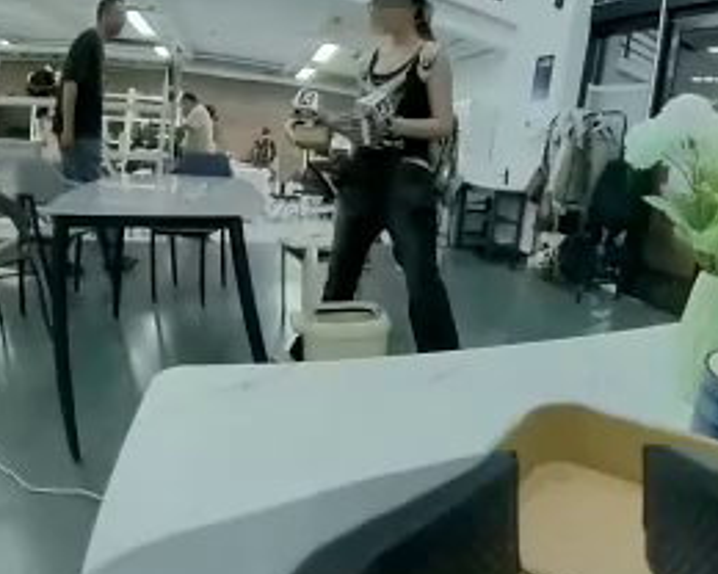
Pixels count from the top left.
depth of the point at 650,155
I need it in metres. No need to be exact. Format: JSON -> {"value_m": 0.3}
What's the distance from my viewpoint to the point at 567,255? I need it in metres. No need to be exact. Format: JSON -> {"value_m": 3.1}
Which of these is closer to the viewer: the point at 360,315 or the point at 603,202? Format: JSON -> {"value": "point at 360,315"}
